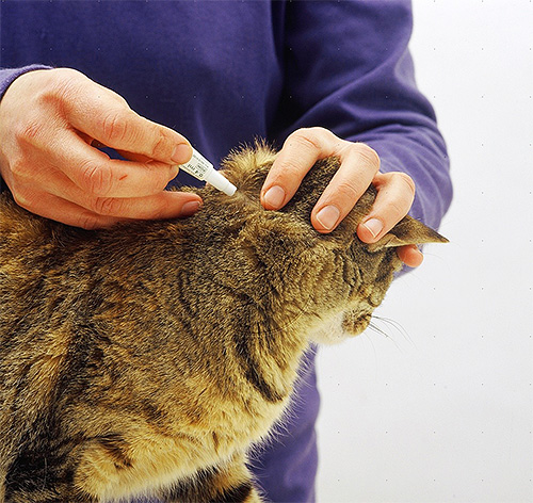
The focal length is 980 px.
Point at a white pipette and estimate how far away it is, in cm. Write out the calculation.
Position in the image: (207, 173)
Edges: (189, 161), (235, 192)
Apparent size = sqrt((235 - 189)^2 + (192 - 161)^2) = 55 px
Real size ≈ 3.2 cm
Distance from the camera = focal length * real size / apparent size = 980 * 3.2 / 55 = 57.0 cm
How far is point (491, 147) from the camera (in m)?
0.74
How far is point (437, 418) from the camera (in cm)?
78.6
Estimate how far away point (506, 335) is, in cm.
75.1
